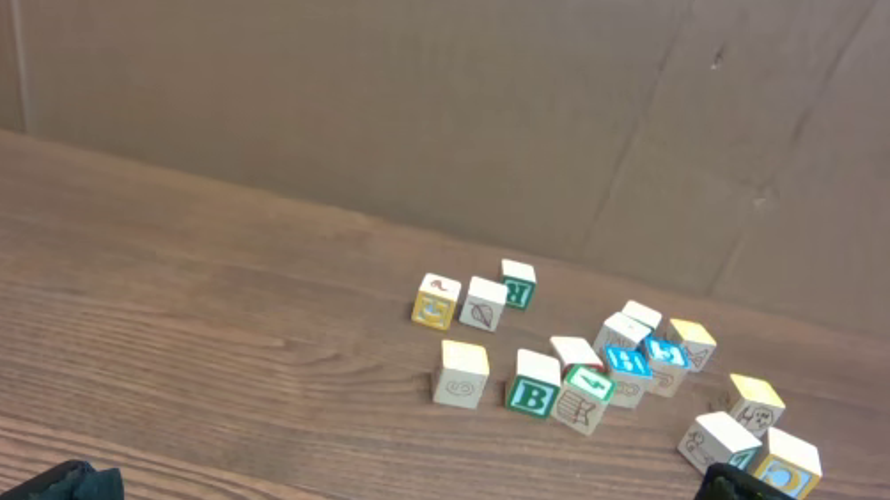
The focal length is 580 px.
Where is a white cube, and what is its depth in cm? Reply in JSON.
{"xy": [483, 307], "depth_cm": 46.0}
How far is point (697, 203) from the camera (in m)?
0.58
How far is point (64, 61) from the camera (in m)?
0.64
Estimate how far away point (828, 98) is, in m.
0.52
